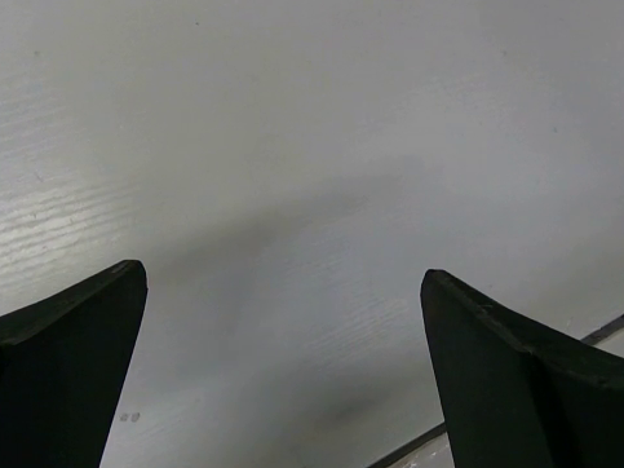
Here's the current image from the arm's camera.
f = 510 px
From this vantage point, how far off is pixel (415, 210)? Measured from the camera, pixel (415, 210) is 30.1 cm away.
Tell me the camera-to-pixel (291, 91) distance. The depth of pixel (291, 91) is 27.7 cm.
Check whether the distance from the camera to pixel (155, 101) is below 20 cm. Nope.
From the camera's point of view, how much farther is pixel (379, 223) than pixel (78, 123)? Taking pixel (78, 123) as the reference, pixel (379, 223) is farther away by 5.4 cm.
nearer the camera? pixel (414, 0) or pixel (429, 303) Of the two, pixel (414, 0) and pixel (429, 303), the one nearest the camera is pixel (429, 303).
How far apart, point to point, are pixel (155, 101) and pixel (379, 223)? A straight line from pixel (155, 101) to pixel (379, 223) would be 13.8 cm long.
